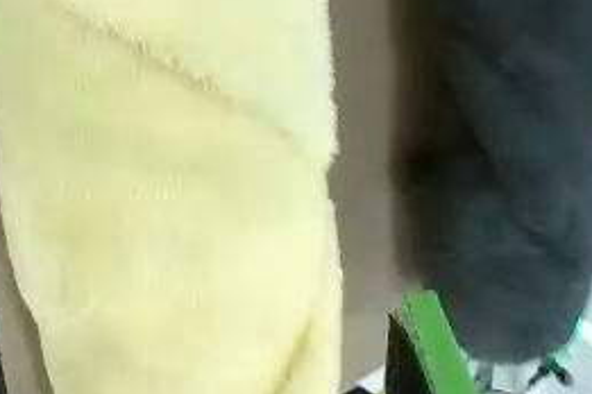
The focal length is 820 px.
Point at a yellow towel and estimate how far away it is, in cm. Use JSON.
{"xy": [162, 159], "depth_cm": 16.3}
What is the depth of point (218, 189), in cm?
16.8
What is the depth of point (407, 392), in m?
0.122
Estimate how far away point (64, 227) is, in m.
0.175
